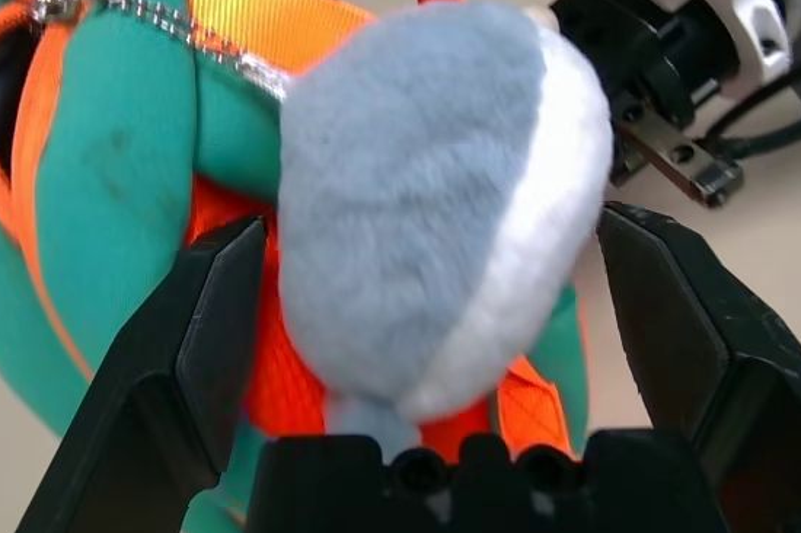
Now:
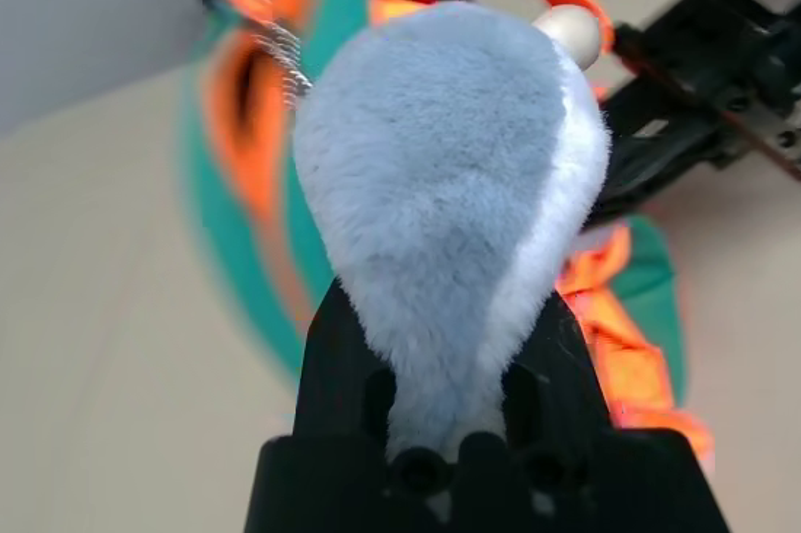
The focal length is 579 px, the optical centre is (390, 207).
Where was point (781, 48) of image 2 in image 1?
[673, 50]
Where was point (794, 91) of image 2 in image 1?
[692, 97]
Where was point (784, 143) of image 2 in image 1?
[680, 158]
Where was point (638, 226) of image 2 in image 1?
hidden
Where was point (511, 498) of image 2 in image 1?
on the gripper
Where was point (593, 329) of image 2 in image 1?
hidden
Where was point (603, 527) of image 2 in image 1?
on the gripper
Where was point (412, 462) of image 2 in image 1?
on the gripper
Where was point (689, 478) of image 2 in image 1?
on the gripper
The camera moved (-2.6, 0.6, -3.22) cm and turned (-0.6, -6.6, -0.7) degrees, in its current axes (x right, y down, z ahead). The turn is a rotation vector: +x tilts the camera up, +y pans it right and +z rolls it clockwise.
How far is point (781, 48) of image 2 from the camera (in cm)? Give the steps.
In image 1: (673, 50)
Lens distortion: small
Corrected for the turn = (673, 50) rotated by (0.6, 6.6, 0.7) degrees = (764, 37)
Disparity in x = 764 - 781 = -17 px
Pixels from centre = 764 - 390 = 374 px
Depth = (focal length * move right - pixels from centre * move ahead) / disparity = (579 * (-2.6) - 374 * (-3.22)) / (-17) = (-1505.4 - (-1204.28)) / (-17) = -301.12 / (-17) = 17.7 cm
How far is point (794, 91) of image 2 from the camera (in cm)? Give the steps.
In image 1: (692, 97)
Lens distortion: small
Corrected for the turn = (692, 97) rotated by (0.6, 6.6, 0.7) degrees = (785, 87)
Disparity in x = 785 - 794 = -9 px, too small to triangulate
Depth ~ 18.2 cm
